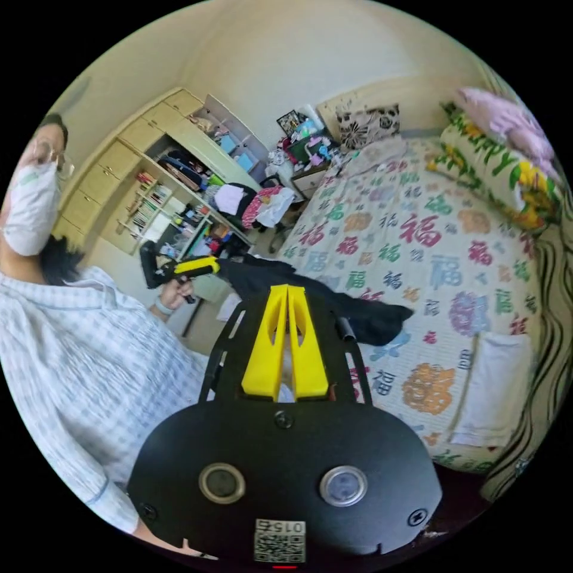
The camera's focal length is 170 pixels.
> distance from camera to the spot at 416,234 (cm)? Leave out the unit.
53.2
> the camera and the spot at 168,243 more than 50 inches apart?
yes
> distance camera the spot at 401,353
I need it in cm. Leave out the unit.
41.5
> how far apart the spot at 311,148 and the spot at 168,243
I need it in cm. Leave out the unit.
203.3
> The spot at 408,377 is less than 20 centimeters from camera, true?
no
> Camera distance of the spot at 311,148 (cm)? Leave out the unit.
120.5
